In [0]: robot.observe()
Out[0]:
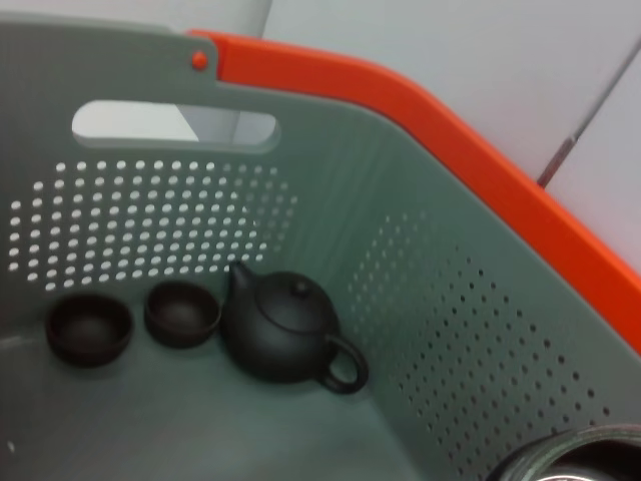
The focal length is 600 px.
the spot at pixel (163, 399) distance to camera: 36.0 cm
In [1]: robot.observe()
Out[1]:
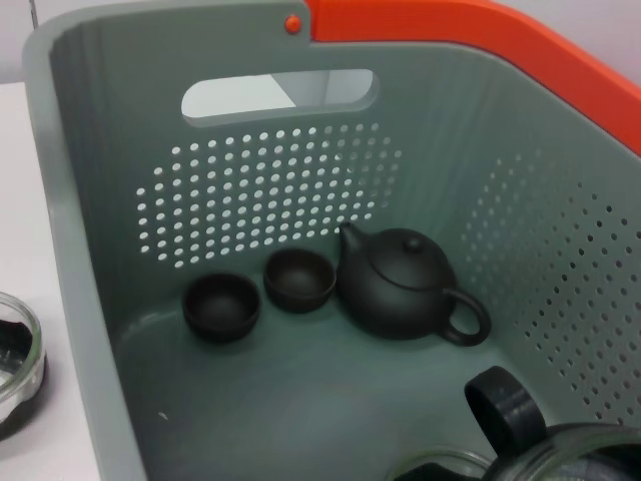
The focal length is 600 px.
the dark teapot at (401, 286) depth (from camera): 38.2 cm
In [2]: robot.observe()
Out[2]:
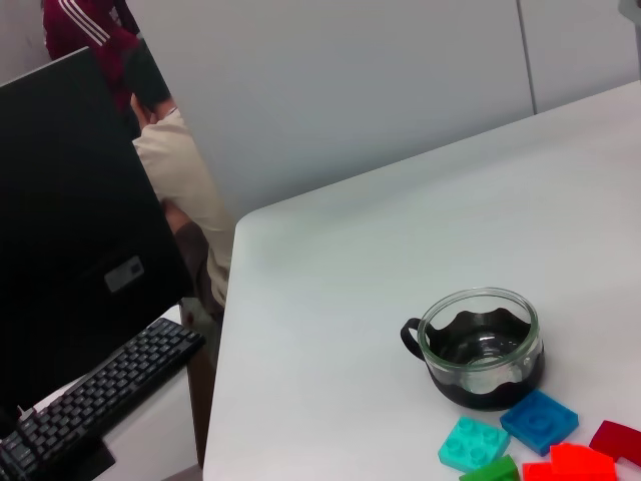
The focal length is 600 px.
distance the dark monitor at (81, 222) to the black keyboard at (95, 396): 26.4 cm
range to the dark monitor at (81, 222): 70.3 cm
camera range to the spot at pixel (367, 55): 66.9 cm
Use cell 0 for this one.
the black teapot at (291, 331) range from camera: 38.3 cm
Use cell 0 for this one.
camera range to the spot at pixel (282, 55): 32.5 cm
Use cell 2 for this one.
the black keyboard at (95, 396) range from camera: 82.7 cm
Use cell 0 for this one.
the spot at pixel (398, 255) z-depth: 38.7 cm
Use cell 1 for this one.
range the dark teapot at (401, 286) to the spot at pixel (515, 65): 14.6 cm
